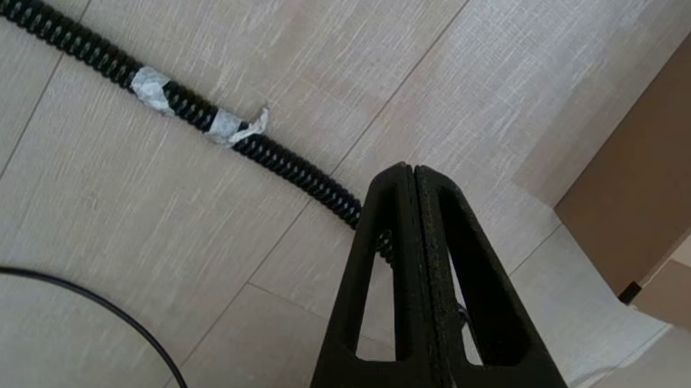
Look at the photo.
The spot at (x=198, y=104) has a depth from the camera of 40.4 cm.
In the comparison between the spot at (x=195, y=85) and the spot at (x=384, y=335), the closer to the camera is the spot at (x=195, y=85).
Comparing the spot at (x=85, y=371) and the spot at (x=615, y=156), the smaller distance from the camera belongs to the spot at (x=615, y=156).
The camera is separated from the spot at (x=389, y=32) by 40.8 cm.
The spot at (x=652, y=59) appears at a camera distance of 43.6 cm.
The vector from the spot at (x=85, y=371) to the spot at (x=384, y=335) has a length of 27.8 cm.
